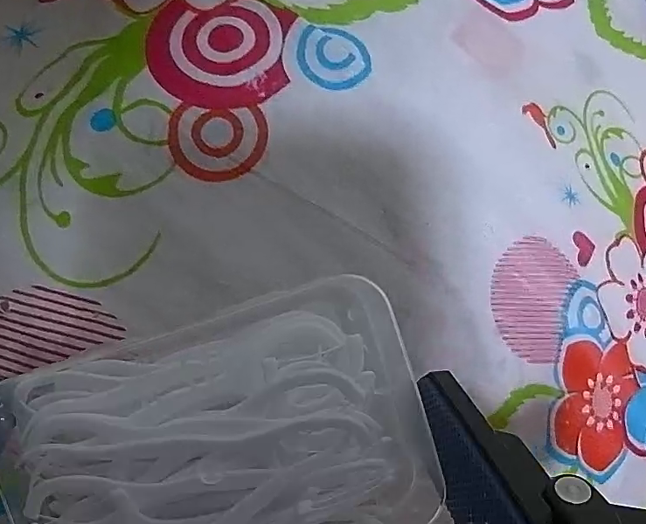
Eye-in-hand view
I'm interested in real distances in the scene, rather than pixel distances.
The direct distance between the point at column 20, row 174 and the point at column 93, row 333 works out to 5.6 cm.
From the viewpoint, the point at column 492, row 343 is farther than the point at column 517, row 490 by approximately 6.7 cm.
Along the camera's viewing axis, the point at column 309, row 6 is 17.4 cm out.
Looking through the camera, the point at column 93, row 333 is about 13.1 cm away.
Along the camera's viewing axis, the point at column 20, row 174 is 14.1 cm out.
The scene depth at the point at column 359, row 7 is 17.7 cm.
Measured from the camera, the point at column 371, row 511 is 10.6 cm away.
